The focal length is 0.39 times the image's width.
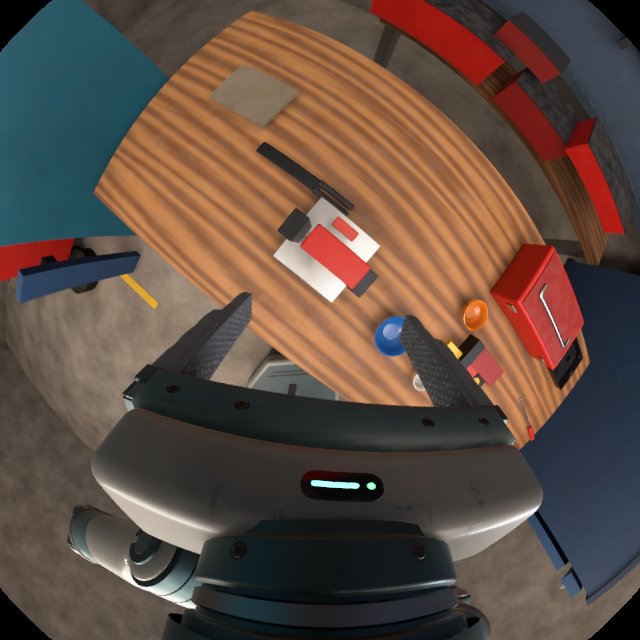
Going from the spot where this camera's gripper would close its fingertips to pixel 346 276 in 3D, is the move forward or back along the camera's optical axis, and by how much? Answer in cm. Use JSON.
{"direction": "forward", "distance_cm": 3.6}

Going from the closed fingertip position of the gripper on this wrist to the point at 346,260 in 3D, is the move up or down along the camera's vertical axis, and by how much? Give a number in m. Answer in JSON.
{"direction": "up", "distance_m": 0.055}

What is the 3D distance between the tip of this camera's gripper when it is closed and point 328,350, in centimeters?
48.8

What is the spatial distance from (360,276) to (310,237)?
2.45 inches

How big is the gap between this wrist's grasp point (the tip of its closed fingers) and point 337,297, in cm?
44.4

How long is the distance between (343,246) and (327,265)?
0.080ft

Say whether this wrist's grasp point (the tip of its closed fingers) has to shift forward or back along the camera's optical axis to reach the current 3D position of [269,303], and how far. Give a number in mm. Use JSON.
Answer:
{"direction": "forward", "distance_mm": 441}

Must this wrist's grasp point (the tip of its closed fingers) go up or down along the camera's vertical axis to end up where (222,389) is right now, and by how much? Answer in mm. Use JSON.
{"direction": "down", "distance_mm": 25}

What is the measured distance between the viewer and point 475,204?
0.570 meters

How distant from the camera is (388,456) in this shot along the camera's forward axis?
5.7 centimetres

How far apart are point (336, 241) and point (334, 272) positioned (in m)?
0.031

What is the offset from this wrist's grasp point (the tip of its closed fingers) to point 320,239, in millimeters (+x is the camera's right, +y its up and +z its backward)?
(-6, 75, -26)

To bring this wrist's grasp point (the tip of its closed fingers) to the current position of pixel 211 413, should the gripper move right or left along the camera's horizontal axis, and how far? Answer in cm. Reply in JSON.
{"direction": "left", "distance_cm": 3.8}

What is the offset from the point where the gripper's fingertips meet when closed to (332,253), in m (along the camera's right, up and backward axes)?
(0.005, 0.062, -0.029)

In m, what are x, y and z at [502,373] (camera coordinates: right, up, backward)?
(0.610, -0.179, -0.675)

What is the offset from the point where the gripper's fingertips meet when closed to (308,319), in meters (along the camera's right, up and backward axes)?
(-0.037, -0.001, -0.455)

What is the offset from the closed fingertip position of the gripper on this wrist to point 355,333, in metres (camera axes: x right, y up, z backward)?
(0.089, -0.039, -0.467)

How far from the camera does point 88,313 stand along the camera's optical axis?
1.517m

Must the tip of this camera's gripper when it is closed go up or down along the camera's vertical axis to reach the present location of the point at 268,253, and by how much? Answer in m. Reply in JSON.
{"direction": "up", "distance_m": 0.166}

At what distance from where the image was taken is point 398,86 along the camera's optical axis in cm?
46.9
